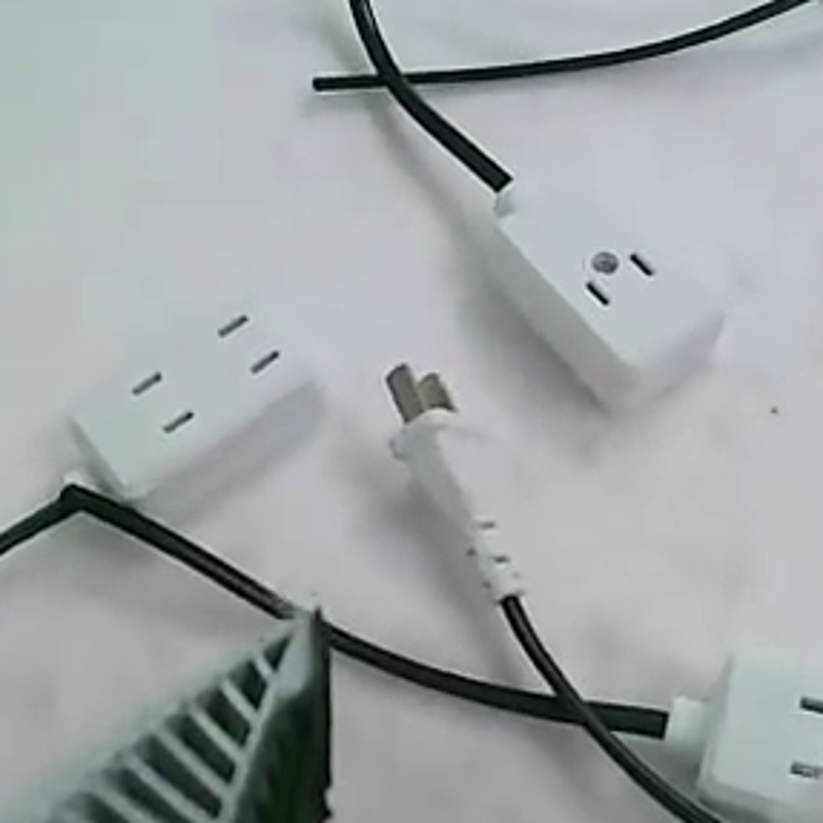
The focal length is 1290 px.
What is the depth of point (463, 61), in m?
0.335
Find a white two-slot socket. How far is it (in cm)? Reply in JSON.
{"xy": [213, 397], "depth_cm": 27.2}
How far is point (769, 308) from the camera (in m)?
0.292
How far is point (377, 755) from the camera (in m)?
0.248
